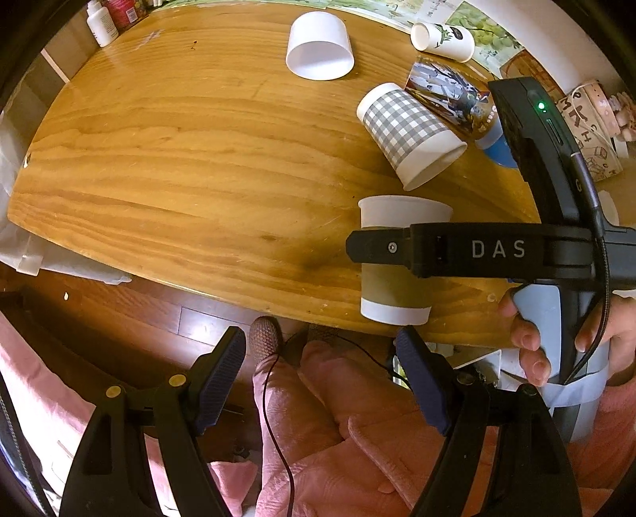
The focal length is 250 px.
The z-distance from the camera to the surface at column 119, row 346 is 77.0 centimeters.
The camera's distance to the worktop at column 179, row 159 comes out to 17.9 centimeters.
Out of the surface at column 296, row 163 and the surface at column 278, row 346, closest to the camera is the surface at column 296, row 163.
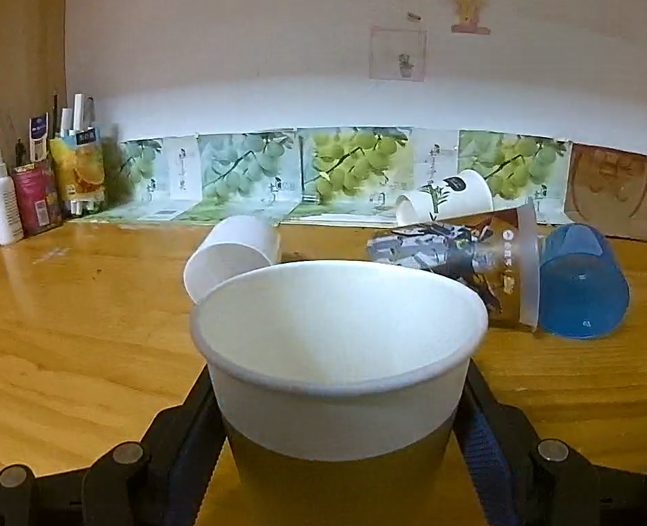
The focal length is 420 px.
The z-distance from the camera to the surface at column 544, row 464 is 6.7 centimeters.
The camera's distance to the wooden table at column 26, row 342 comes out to 26.2 centimeters.
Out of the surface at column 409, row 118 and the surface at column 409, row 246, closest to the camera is the surface at column 409, row 246.
